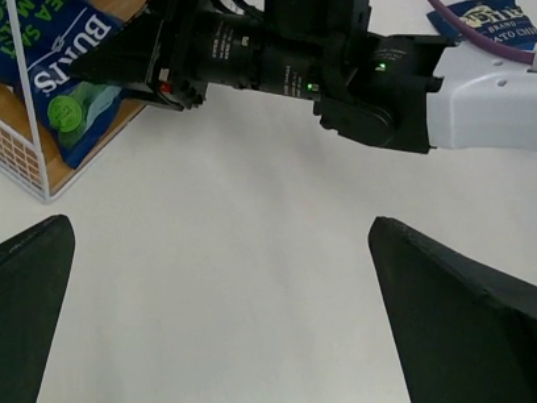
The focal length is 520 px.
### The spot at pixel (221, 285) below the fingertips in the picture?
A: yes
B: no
A: yes

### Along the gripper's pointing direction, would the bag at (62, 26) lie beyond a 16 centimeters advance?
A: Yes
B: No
A: Yes

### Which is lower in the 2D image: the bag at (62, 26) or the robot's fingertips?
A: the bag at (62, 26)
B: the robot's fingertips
B: the robot's fingertips

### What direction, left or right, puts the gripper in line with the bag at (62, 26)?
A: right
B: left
B: left

